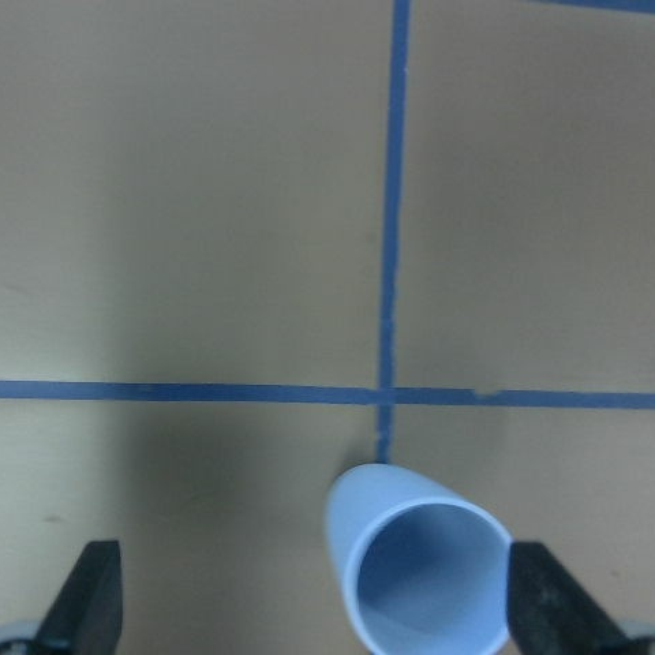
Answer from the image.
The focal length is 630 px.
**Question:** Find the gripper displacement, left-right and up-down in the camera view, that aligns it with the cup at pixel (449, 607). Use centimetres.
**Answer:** right 8.5 centimeters and down 10.2 centimeters

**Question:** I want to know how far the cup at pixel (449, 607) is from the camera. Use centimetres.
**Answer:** approx. 32.4 centimeters

